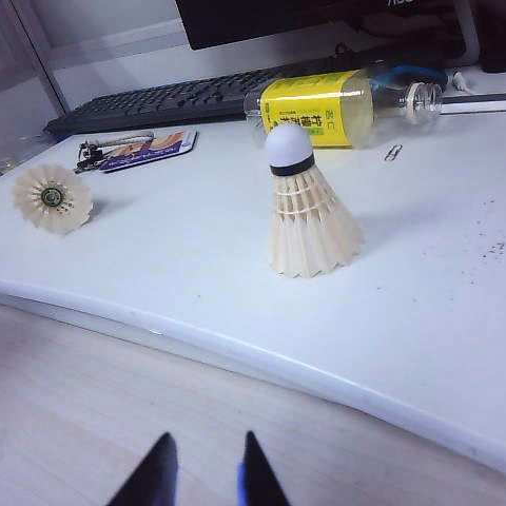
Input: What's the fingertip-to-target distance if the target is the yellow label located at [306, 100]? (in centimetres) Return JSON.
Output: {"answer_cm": 36.1}
